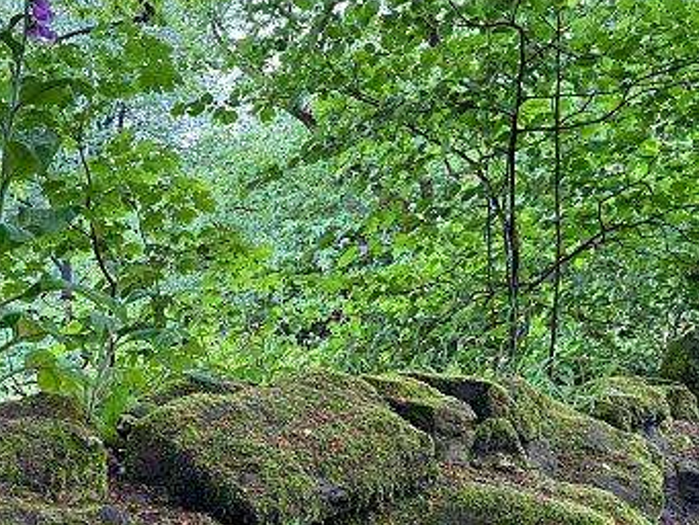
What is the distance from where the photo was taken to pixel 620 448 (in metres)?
2.89

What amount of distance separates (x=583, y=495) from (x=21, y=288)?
168 centimetres

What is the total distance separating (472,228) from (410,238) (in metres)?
0.32

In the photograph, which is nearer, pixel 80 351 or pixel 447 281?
pixel 80 351

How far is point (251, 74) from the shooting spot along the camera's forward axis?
363cm

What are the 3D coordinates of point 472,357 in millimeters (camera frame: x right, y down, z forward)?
(644, 507, 4375)

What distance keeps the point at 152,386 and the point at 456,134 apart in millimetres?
2142

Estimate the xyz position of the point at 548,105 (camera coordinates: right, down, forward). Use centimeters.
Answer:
(90, -71, 386)

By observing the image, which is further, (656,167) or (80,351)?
(656,167)

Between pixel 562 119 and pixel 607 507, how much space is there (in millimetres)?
2058

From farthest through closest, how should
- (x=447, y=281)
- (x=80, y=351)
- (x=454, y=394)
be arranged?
(x=447, y=281), (x=454, y=394), (x=80, y=351)

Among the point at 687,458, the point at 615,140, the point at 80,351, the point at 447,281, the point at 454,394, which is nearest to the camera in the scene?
the point at 80,351

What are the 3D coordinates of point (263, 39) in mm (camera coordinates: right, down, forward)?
(-385, -981, 3632)

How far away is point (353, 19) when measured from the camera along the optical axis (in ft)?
11.6

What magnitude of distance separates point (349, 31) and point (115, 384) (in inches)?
87.5

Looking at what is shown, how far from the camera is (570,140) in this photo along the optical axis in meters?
3.92

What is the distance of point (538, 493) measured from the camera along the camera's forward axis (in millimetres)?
2133

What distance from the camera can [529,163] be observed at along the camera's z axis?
4.15 m

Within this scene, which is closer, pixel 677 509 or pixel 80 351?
pixel 80 351

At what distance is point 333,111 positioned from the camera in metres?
3.93

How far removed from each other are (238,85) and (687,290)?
2.80m

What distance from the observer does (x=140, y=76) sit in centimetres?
302

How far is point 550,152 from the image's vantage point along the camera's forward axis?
159 inches
